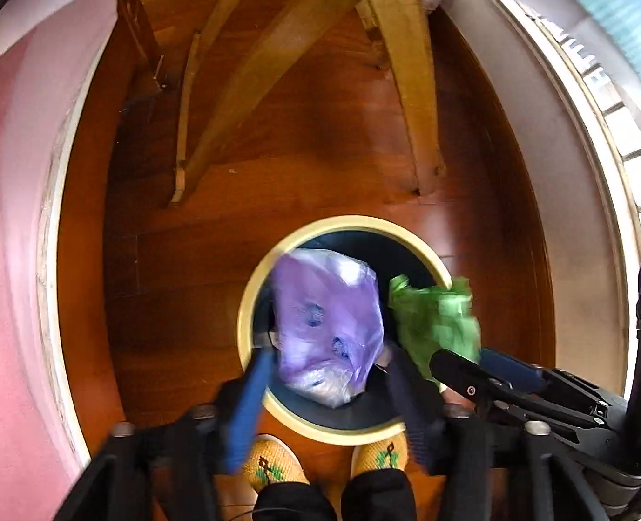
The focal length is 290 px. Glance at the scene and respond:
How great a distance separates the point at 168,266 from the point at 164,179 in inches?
7.33

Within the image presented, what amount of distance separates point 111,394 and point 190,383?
18.5 centimetres

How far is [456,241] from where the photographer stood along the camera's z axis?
0.599m

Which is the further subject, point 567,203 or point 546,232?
point 546,232

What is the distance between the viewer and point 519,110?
54.8 cm

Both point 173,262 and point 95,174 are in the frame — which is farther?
point 173,262

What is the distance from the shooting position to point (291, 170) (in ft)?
1.829

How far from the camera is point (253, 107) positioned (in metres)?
0.261

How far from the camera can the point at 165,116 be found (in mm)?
536

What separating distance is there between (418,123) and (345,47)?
1.795 feet

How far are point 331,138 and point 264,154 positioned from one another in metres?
0.147

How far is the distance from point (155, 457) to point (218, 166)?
559 mm

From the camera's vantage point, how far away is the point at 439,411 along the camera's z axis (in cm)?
7.3

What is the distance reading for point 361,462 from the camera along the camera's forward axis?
456 millimetres

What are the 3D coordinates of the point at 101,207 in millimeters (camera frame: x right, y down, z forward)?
(-324, -87, 328)

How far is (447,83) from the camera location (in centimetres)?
68.2

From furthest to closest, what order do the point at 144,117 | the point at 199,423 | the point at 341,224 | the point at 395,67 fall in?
the point at 144,117 > the point at 341,224 > the point at 395,67 > the point at 199,423

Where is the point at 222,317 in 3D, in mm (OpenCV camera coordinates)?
(-182, 102, 501)

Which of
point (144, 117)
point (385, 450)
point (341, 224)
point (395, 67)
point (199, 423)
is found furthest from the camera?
point (144, 117)

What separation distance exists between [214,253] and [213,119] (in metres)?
0.293

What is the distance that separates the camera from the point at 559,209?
488 millimetres

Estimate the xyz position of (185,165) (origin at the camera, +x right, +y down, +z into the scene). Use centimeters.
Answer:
(-19.8, -14.3, 37.0)
